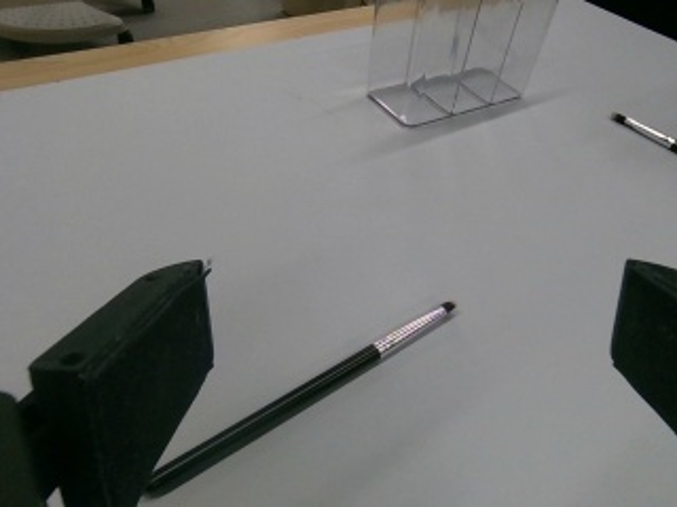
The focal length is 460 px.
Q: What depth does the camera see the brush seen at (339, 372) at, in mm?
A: Somewhere near 198 mm.
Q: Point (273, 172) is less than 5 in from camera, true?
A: no
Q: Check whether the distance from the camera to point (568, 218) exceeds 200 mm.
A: yes
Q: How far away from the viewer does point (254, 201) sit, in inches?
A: 10.8 in from the camera.
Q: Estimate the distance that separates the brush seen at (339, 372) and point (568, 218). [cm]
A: I'd say 17.9 cm.
